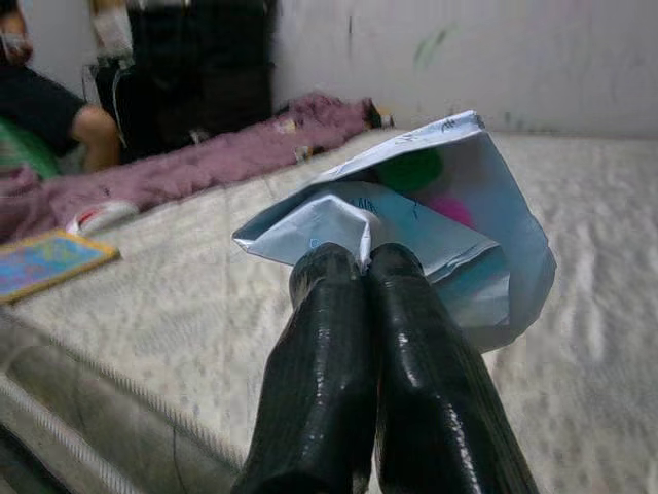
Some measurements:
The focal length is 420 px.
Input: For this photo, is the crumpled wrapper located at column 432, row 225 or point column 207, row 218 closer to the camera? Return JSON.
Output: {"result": "crumpled wrapper located at column 432, row 225"}
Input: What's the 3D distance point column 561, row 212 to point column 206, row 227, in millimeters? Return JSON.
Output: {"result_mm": 579}
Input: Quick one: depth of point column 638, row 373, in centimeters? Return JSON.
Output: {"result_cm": 33}
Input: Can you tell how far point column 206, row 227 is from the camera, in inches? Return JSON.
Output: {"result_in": 27}
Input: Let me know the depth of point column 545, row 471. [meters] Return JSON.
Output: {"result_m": 0.26}
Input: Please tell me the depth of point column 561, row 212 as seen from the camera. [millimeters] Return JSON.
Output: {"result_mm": 661}
